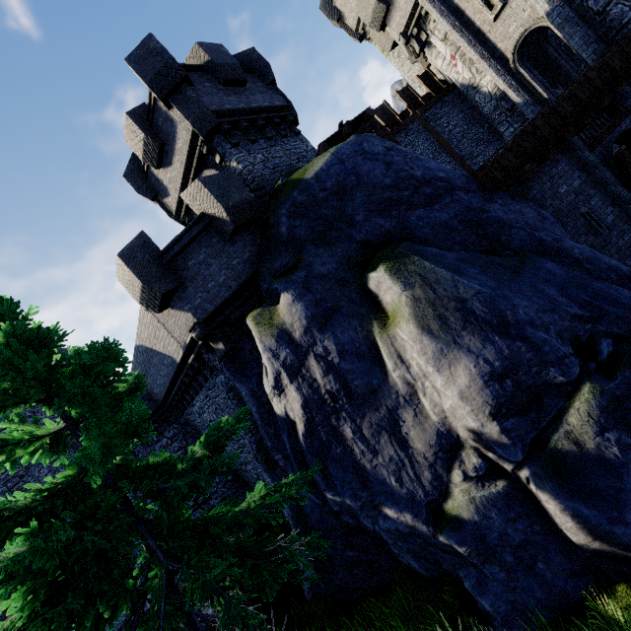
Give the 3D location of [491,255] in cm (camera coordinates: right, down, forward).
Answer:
(397, -134, 711)

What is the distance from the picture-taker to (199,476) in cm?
493

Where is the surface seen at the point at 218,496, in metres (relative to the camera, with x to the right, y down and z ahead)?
(-5.24, 9.77, 17.03)

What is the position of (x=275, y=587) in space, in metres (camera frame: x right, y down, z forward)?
(-0.73, 4.96, 5.76)

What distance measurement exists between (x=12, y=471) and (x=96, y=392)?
1.69 metres

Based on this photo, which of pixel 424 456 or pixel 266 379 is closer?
pixel 424 456

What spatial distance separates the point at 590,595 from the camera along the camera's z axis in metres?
4.79

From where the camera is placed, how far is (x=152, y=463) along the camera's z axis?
6.06 metres

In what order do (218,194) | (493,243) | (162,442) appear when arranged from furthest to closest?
(162,442)
(218,194)
(493,243)

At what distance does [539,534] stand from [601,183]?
416 inches

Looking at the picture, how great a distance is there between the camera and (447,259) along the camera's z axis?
22.1 feet

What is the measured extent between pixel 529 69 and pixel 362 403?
58.8 feet

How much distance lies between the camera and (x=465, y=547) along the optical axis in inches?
214

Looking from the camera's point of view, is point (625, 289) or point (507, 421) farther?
point (625, 289)

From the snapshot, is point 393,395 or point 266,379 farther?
point 266,379

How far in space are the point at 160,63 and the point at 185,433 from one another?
682 inches

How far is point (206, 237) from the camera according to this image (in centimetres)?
1020

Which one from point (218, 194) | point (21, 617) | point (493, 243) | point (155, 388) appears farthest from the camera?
point (155, 388)

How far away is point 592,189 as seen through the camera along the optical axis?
32.4 feet

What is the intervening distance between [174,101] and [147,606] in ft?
72.5

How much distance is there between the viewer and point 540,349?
5301 mm

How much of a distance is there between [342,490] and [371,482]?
0.68 m

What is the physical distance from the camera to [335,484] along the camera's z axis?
22.5 ft
